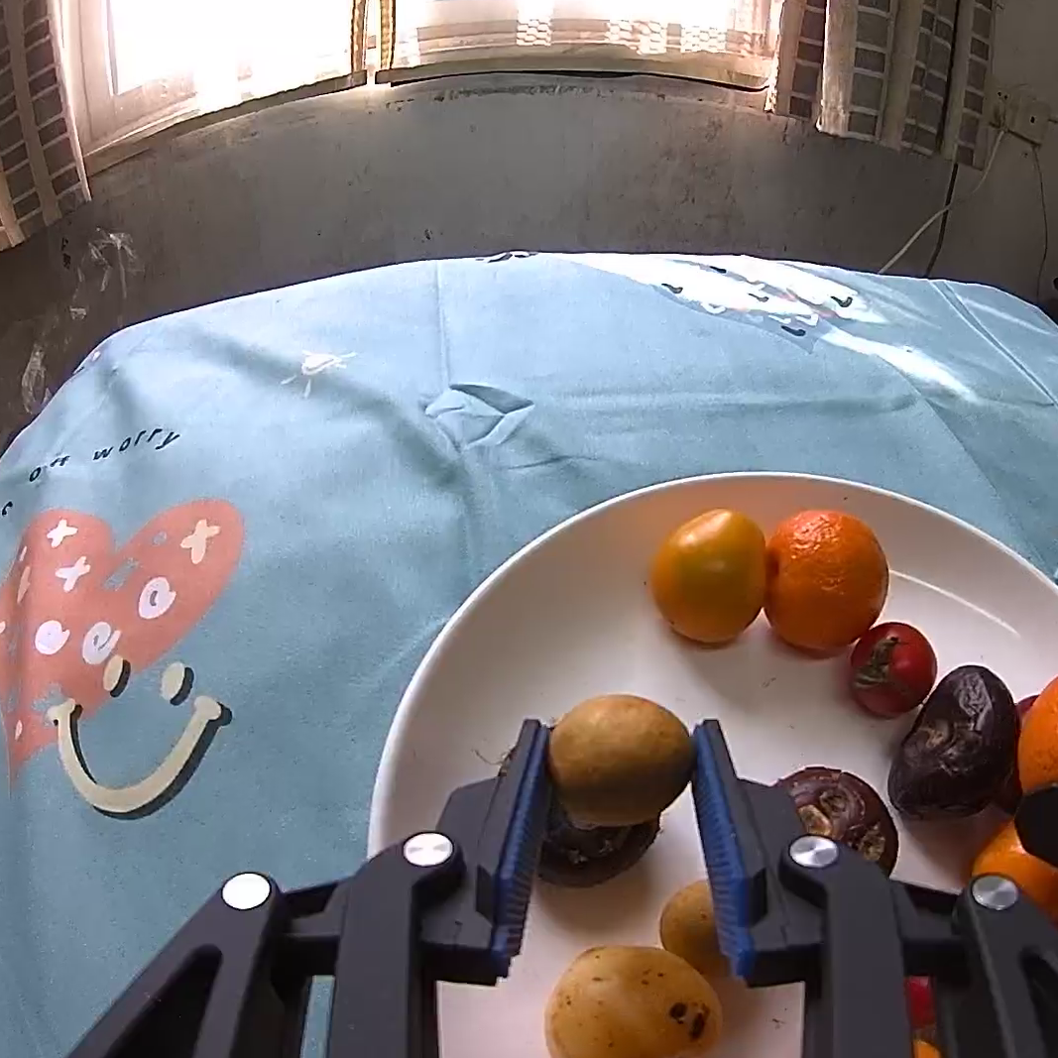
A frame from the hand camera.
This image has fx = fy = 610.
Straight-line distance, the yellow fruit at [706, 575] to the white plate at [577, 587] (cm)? approx. 4.1 cm
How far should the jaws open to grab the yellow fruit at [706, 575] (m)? approx. 0.037 m
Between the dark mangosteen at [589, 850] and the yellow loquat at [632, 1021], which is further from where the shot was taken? the dark mangosteen
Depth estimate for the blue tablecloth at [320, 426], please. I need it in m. approx. 0.254 m
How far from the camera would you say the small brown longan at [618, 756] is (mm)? approx. 109 mm
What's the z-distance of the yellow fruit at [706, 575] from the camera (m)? approx. 0.186 m
